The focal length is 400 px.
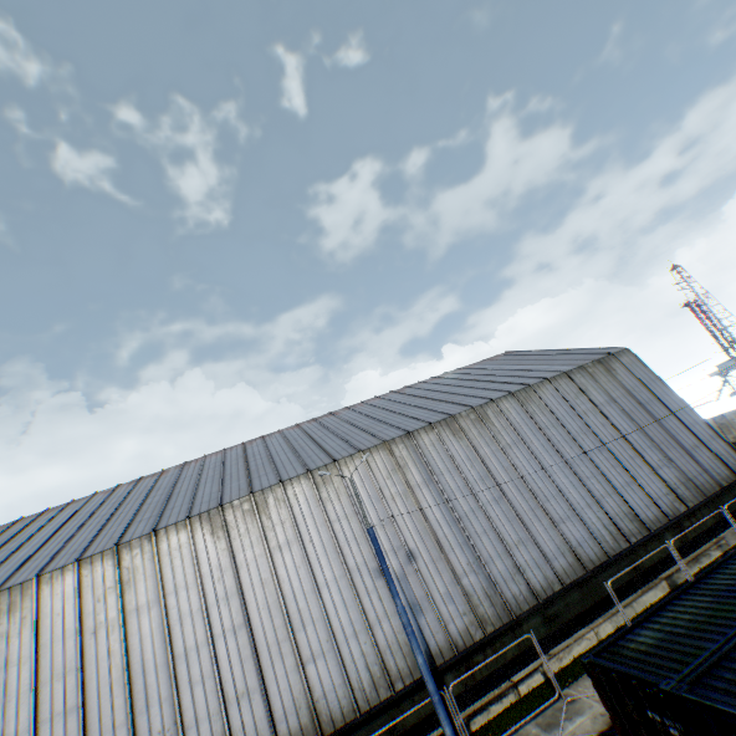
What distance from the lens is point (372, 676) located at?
50.1ft

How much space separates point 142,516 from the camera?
20.5 m

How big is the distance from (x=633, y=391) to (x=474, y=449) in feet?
39.5

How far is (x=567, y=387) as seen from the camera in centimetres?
2470

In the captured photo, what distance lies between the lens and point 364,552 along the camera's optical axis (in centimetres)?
1799

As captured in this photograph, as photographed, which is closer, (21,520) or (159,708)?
(159,708)

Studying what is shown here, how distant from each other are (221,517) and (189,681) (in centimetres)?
593

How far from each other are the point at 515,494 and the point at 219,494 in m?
15.0

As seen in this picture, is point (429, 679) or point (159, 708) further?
point (159, 708)

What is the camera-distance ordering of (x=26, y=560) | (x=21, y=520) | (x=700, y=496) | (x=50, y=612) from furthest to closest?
1. (x=21, y=520)
2. (x=700, y=496)
3. (x=26, y=560)
4. (x=50, y=612)

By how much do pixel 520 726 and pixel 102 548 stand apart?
17803 millimetres

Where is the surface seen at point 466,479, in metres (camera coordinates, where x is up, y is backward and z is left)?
(-5.89, -20.48, -5.17)

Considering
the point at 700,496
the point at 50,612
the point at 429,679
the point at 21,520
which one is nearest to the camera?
the point at 429,679

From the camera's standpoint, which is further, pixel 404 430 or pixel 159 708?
pixel 404 430

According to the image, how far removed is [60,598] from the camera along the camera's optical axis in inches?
639

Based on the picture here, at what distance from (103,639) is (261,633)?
5.92 m

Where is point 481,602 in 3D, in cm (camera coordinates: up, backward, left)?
(-1026, -1704, -497)

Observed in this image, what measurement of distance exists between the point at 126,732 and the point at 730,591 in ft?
63.3

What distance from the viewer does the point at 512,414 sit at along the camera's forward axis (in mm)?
23152

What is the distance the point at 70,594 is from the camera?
16.3 m

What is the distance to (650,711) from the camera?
7842 millimetres

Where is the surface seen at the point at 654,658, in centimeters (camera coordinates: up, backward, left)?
(-638, -845, -627)

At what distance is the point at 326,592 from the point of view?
16917 millimetres
